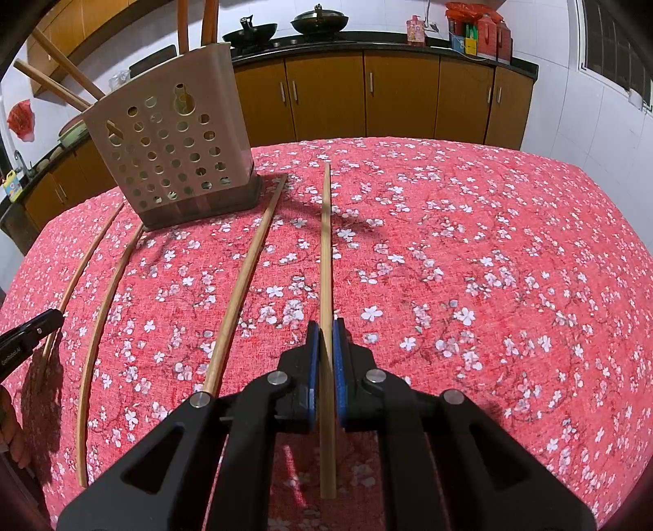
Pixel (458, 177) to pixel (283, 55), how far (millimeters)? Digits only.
1144
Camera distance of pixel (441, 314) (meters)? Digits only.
0.131
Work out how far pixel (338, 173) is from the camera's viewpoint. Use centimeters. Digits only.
23.6
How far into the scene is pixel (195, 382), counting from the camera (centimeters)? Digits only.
11.4
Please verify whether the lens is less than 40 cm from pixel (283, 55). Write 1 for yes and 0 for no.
0
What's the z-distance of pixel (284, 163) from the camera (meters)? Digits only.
0.259
